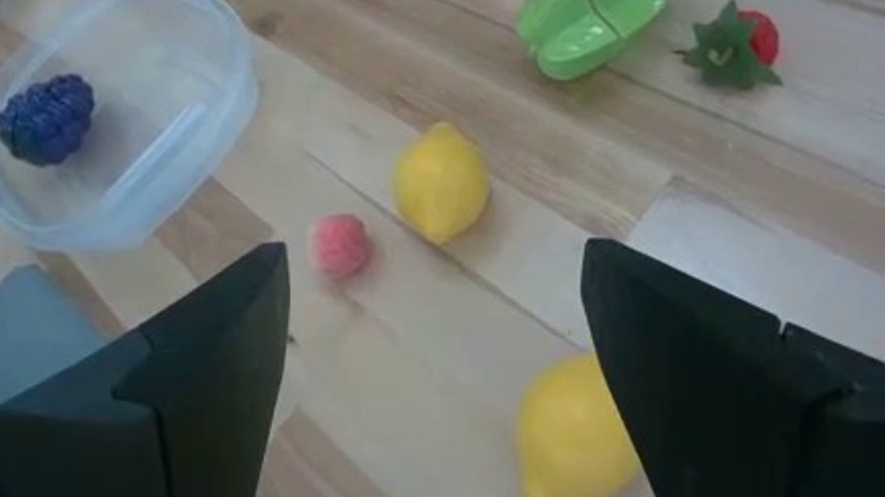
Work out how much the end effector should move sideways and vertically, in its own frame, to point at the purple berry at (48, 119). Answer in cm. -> left: 21cm, down: 7cm
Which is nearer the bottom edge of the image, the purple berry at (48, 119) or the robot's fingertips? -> the robot's fingertips
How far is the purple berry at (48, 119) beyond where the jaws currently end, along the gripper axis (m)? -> about 0.28m
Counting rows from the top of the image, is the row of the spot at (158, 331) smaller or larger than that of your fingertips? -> larger
